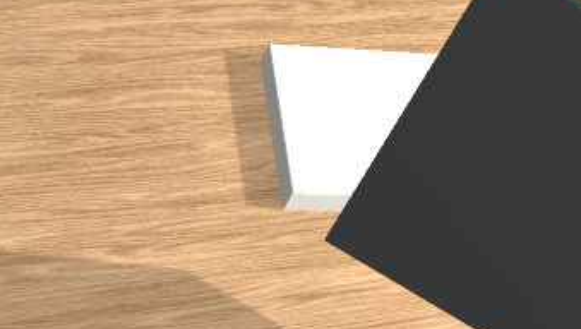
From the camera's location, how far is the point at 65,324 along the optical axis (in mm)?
1240

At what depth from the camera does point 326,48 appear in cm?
140.0

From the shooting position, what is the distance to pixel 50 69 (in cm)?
134.7

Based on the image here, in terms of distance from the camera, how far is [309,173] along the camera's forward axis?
1332 mm

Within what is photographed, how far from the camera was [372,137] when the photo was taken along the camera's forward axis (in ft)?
4.485

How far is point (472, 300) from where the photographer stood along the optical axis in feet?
4.016

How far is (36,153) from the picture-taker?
4.284ft
